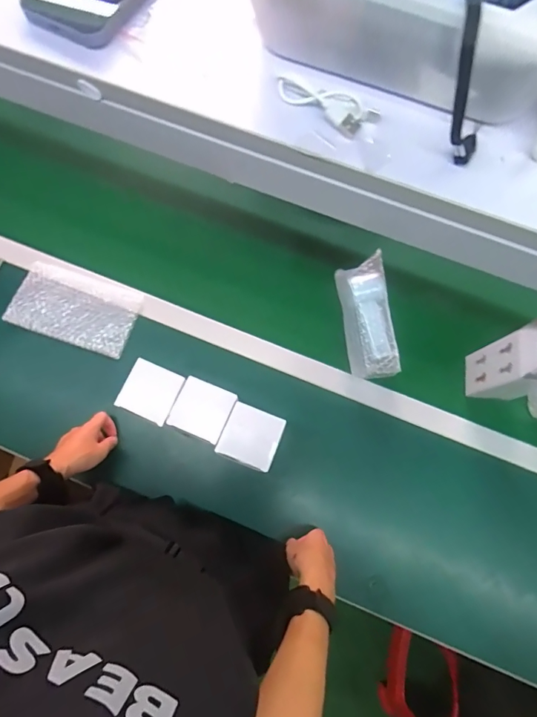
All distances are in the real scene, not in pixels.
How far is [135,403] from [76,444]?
14.0 centimetres

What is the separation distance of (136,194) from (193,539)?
631 mm

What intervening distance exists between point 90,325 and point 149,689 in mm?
598

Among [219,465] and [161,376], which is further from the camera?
[219,465]

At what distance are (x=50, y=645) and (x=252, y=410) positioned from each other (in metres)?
0.323

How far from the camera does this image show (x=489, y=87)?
10.27 inches

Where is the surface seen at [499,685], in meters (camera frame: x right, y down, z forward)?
(0.436, 0.617, 0.784)

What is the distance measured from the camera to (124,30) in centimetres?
31.1

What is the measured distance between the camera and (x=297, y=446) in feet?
2.358

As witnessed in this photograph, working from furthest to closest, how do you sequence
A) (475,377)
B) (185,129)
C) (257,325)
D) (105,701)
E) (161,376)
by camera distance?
(257,325), (475,377), (161,376), (185,129), (105,701)

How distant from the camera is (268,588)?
0.519 m

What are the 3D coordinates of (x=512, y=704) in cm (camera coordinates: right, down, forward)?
(44.4, 63.0, 75.8)

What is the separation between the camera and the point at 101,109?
0.332 meters

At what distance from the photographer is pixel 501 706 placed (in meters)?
0.765

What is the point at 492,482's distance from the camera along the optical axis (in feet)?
2.274

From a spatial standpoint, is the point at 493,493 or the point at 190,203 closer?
the point at 493,493

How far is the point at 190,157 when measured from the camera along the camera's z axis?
34.4cm

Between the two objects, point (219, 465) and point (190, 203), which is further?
point (190, 203)

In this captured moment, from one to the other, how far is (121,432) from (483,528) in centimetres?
62.6

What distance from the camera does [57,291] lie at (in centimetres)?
74.6

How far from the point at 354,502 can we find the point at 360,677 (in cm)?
87.2

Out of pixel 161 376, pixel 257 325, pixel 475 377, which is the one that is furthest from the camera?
pixel 257 325

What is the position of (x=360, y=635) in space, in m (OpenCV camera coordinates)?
(0.274, 0.822, 1.233)
